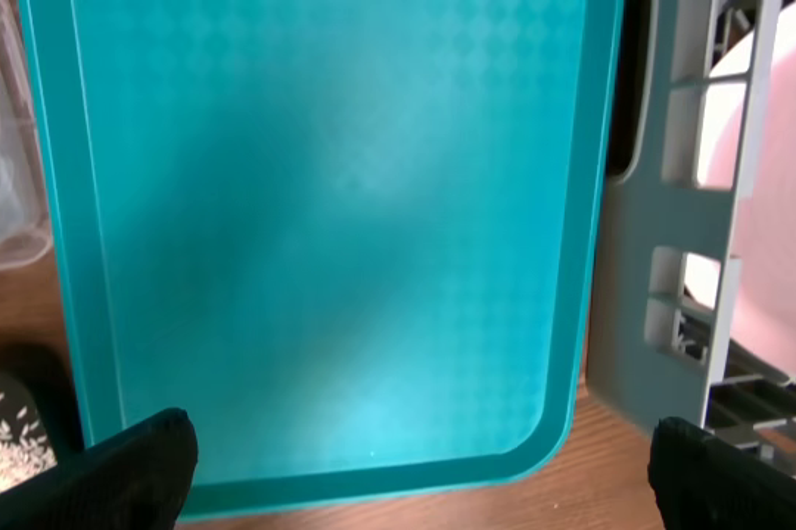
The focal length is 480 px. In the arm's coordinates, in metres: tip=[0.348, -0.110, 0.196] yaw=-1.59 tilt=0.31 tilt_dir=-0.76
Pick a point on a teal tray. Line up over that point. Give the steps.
Teal tray: at (323, 156)
Spot straight below the gripper: (351, 248)
Error right in the picture ≈ -0.015 m
Error up in the picture ≈ 0.054 m
Picture right, in the arm's axes = (cos(yaw), sin(yaw)) = (cos(-1.59), sin(-1.59)) = (-0.019, -1.000)
Picture up, in the arm's axes = (-sin(yaw), cos(yaw)) = (1.000, -0.019)
Move = error right · picture right + error up · picture up = -0.015 · (-0.019, -1.000) + 0.054 · (1.000, -0.019) = (0.054, 0.014) m
New position = tip + move = (0.348, -0.110) + (0.054, 0.014) = (0.402, -0.096) m
Length of the move = √(0.054² + 0.014²) = 0.056 m
Lined up before moving (within 0.02 m)? 0.056 ≥ 0.02, so no
